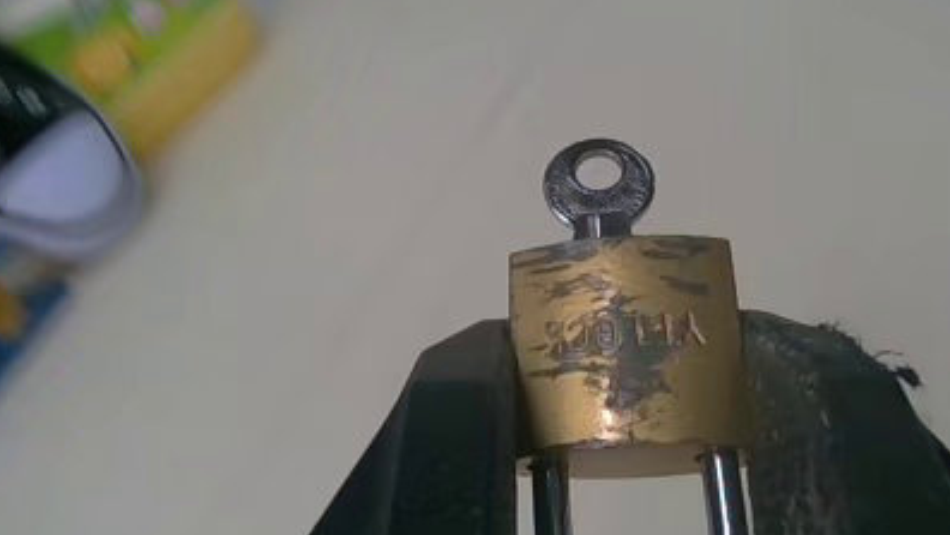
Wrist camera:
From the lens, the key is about 4.0 inches away.
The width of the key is 0.5 inches.
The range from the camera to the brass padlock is 3.5 inches.
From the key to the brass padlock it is 0.8 inches.
